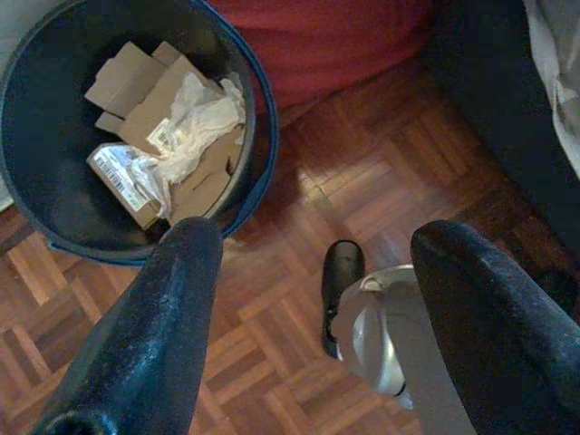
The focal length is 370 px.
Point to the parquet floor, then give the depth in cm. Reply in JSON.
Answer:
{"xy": [299, 208], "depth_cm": 63.5}

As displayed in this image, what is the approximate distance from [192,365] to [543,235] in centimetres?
67.4

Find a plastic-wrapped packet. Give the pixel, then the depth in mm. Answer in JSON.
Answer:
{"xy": [128, 173], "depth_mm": 499}

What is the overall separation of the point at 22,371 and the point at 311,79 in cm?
75.7

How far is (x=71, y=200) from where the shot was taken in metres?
0.462

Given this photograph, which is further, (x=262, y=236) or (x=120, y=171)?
(x=262, y=236)

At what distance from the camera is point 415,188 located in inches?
24.11

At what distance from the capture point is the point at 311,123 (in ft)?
2.084

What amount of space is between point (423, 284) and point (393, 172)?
54.8 cm

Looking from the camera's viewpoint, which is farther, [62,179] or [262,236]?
[262,236]

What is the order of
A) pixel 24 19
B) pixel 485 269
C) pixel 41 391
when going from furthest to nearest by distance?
1. pixel 41 391
2. pixel 24 19
3. pixel 485 269

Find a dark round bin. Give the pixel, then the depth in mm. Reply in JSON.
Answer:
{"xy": [54, 127], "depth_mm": 459}

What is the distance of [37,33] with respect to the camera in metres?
0.394

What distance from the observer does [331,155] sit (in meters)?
0.631

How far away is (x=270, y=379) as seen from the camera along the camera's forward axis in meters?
0.634

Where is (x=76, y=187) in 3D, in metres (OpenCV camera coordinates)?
(-0.283, -0.041, 0.483)

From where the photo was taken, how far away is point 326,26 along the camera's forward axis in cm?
45.6

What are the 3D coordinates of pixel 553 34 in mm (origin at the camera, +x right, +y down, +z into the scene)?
(253, -176, 342)

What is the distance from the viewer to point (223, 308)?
64.7cm

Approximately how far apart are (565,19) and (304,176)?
39.9 centimetres
